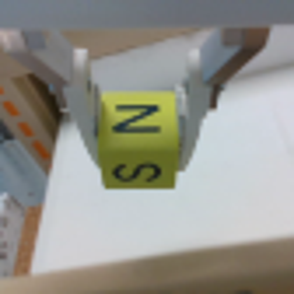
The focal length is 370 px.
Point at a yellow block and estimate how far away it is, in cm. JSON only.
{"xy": [138, 145], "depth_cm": 17.1}
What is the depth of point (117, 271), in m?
0.187
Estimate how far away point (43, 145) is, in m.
0.416
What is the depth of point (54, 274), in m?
0.197
